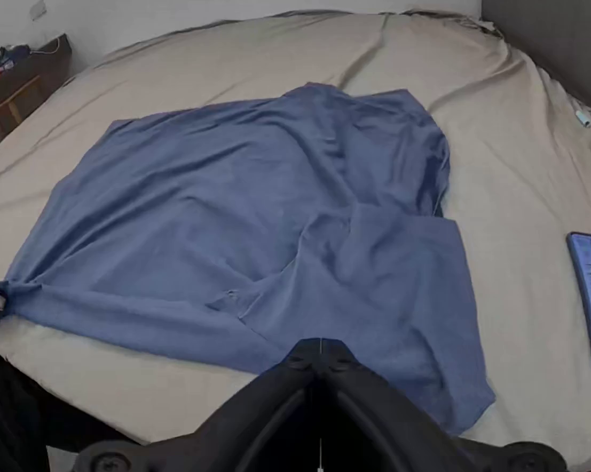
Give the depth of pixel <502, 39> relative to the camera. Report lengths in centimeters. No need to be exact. Around 75 cm
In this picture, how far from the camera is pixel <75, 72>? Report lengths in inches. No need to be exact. Around 57 in
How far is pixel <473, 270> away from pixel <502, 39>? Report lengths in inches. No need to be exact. Around 41 in
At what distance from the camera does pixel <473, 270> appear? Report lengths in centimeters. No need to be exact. Around 27 cm
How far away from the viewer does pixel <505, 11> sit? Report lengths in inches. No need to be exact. Around 28 in
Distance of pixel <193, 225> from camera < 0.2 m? No
